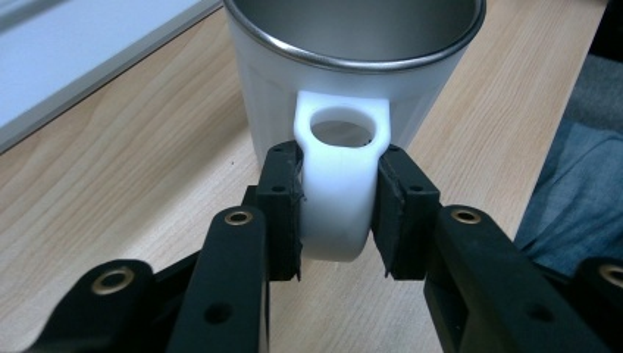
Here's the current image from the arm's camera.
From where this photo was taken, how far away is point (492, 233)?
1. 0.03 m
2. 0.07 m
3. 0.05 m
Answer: 2. 0.07 m
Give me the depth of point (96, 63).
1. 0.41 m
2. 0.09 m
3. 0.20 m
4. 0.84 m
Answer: 3. 0.20 m
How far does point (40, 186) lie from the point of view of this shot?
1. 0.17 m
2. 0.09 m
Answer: 1. 0.17 m
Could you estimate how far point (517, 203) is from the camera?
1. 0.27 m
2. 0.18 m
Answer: 2. 0.18 m
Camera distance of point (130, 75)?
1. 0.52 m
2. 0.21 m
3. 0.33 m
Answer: 2. 0.21 m
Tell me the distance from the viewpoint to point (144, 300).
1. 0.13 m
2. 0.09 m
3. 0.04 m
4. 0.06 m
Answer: 4. 0.06 m
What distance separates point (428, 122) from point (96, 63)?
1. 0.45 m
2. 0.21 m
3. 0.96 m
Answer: 2. 0.21 m
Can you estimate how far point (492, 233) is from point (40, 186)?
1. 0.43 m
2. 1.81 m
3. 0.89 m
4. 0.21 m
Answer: 4. 0.21 m
